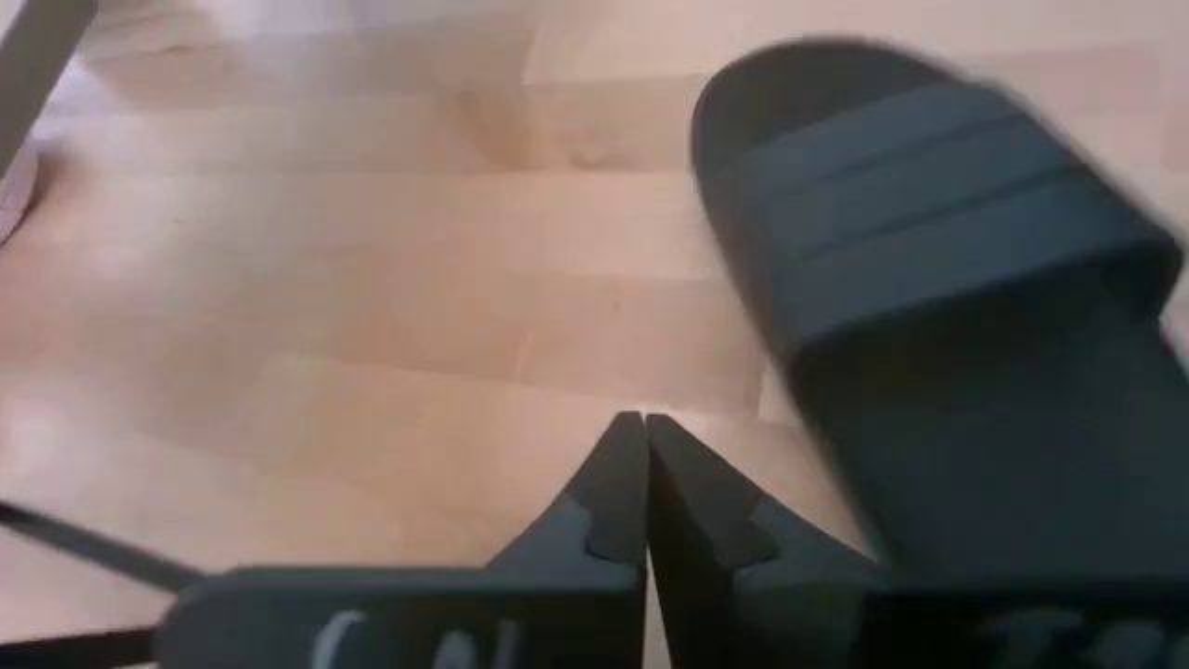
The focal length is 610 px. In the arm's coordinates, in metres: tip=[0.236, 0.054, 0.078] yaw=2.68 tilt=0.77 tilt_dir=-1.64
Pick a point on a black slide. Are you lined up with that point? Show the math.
Black slide: pixel (955, 270)
Spot straight below the gripper: (728, 482)
Gap right in the image ≈ 0.063 m
Gap up in the image ≈ 0.041 m
Image right, in the arm's axes = (cos(yaw), sin(yaw)) = (cos(2.68), sin(2.68)) = (-0.895, 0.445)
Image up, in the arm's axes = (-sin(yaw), cos(yaw)) = (-0.445, -0.895)
Move = gap right * image right + gap up * image up = 0.063 * (-0.895, 0.445) + 0.041 * (-0.445, -0.895) = (-0.075, -0.009) m
Goal = tip + move = (0.236, 0.054) + (-0.075, -0.009) = (0.161, 0.045) m
Length of the move = sqrt((-0.075)^2 + (-0.009)^2) = 0.076 m
Lined up (within 0.02 m)? 0.076 >= 0.02, so no
